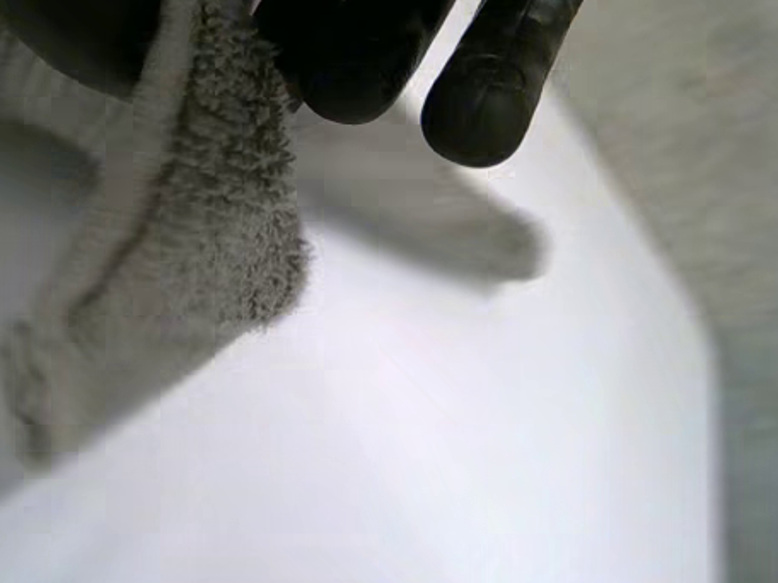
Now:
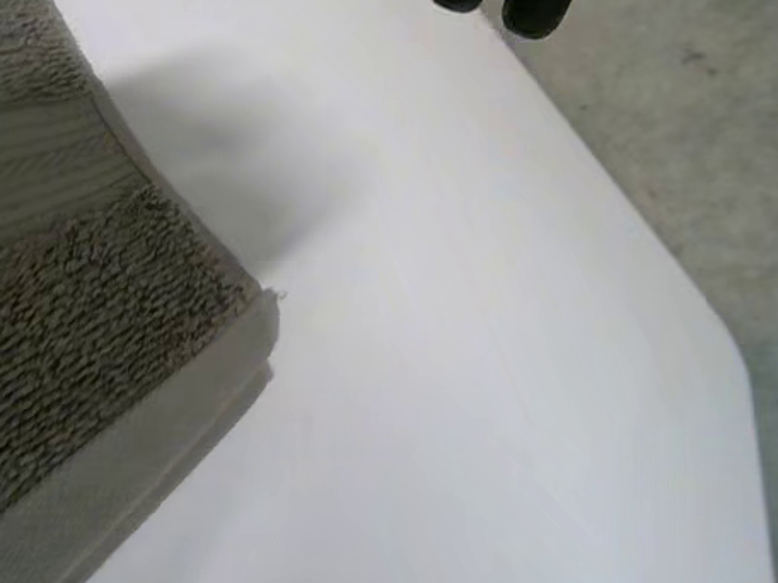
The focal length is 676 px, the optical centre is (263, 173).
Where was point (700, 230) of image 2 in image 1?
[684, 231]
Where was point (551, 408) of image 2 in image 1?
[562, 342]
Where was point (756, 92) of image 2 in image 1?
[741, 116]
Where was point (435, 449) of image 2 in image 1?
[484, 349]
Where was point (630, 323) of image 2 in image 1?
[622, 295]
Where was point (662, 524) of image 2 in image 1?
[637, 440]
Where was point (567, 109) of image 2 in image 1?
[579, 119]
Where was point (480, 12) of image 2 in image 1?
hidden
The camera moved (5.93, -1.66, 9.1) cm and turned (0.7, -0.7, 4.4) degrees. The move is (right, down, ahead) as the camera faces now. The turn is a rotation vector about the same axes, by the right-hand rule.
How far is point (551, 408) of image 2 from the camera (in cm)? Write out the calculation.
In image 1: (562, 342)
Lens distortion: small
With the camera's turn undone = (562, 342) rotated by (-0.7, 0.7, -4.4) degrees = (585, 328)
Parallax in y = 328 - 408 = -80 px
Pixels from centre = 328 - 173 = 155 px
Depth = (focal length * move down - pixels from centre * move ahead) / parallax = (676 * (-1.66) - 155 * 9.1) / (-80) = (-1122.16 - 1410.5) / (-80) = -2532.66 / (-80) = 31.7 cm
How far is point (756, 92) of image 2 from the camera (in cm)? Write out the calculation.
In image 1: (741, 116)
Lens distortion: small
With the camera's turn undone = (741, 116) rotated by (-0.7, 0.7, -4.4) degrees = (747, 87)
Parallax in x = 747 - 756 = -9 px, too small to triangulate
Estimated depth ≈ 51.7 cm
